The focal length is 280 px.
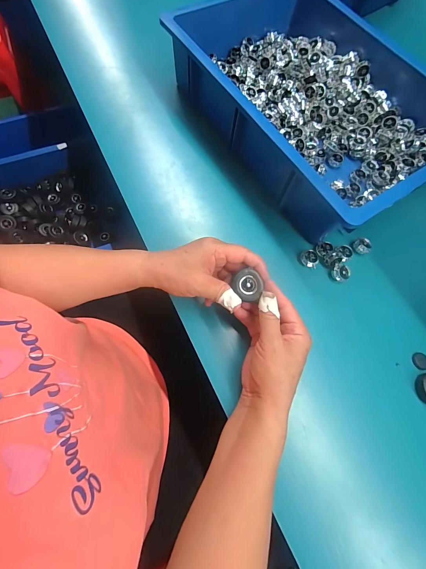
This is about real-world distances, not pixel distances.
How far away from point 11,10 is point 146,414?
6.420ft

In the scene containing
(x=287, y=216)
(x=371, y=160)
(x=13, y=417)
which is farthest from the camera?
(x=371, y=160)

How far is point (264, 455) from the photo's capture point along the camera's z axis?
0.290 m

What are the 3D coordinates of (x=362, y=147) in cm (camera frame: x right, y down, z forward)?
(25.9, -24.4, 46.9)

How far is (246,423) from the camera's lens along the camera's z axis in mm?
311

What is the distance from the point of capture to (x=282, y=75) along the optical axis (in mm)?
470

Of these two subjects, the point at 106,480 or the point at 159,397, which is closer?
the point at 106,480

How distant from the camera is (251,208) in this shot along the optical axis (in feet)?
1.416

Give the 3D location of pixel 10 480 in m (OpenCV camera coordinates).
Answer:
(-0.118, 0.111, 0.179)

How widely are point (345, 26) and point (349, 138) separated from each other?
0.772 feet

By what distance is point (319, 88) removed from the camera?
18.65 inches

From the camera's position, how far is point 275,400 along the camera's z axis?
0.980 ft

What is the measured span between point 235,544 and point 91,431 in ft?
0.508

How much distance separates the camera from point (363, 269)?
1.448 feet

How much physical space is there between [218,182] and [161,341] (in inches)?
13.01

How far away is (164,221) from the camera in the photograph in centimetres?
41.1

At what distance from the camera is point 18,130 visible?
1.058 meters

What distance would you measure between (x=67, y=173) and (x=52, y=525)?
2.268 feet

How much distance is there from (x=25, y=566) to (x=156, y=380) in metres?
0.346

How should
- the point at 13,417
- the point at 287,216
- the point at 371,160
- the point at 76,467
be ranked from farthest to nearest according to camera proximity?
the point at 371,160 > the point at 287,216 > the point at 76,467 > the point at 13,417

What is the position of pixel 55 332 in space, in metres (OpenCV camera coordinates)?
(-0.143, 0.039, 0.261)

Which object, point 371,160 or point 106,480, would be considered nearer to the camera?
point 106,480

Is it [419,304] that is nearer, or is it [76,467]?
[76,467]
